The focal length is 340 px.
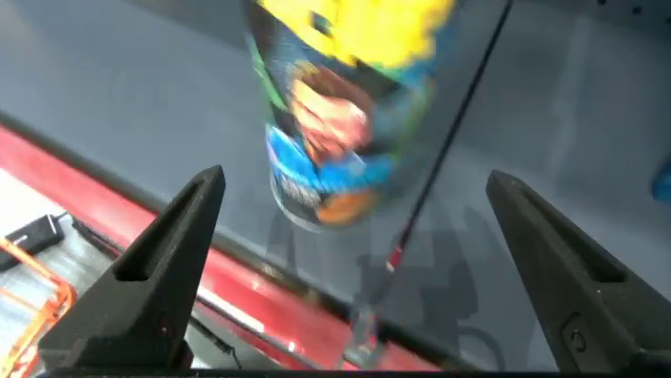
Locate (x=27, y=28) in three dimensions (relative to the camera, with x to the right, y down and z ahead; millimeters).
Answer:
(-260, -137, 288)

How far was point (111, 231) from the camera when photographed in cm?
20.0

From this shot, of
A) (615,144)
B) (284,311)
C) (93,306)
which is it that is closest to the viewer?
(93,306)

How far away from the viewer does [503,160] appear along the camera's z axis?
21.2 cm

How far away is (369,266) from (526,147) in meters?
0.130

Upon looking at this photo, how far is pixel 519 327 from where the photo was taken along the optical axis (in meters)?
0.163

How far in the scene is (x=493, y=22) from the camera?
280 mm

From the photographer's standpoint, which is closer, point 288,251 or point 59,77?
point 288,251

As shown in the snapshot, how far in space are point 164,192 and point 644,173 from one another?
296 millimetres

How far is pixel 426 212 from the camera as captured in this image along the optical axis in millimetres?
194

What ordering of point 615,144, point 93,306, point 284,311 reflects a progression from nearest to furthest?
point 93,306
point 284,311
point 615,144

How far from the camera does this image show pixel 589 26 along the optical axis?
0.274 meters

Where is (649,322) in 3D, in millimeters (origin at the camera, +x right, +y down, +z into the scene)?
(61, 26, 65)

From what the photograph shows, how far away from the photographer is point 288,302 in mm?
176

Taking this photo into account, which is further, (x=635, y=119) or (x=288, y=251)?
(x=635, y=119)

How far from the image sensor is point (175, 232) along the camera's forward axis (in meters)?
0.089

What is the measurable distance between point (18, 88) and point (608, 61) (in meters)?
0.445

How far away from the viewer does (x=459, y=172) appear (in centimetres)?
20.8

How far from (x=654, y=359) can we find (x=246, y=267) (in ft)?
0.534

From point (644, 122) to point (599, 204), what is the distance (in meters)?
0.082

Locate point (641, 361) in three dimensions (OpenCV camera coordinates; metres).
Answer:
(0.055, 0.031, 0.061)

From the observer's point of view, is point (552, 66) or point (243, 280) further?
point (552, 66)

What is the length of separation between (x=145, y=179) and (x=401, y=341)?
0.588 ft
